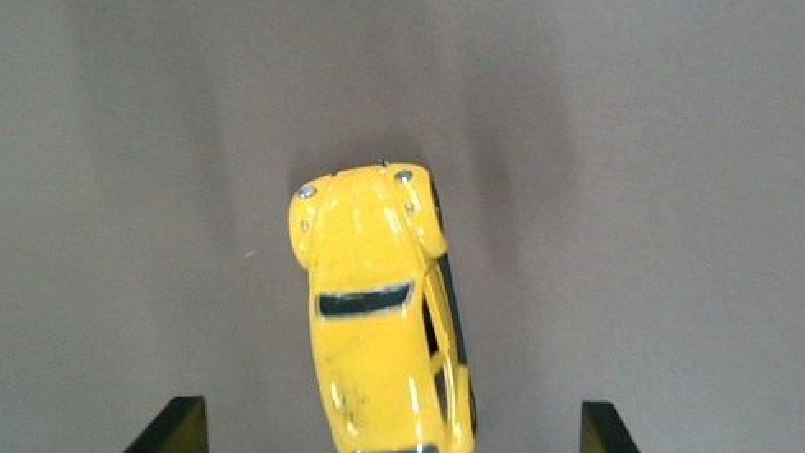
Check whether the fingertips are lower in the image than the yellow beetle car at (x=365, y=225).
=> yes
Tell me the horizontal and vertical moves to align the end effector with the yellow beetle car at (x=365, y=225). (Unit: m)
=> left: 0.011 m / up: 0.044 m
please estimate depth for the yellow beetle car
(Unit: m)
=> 0.186 m
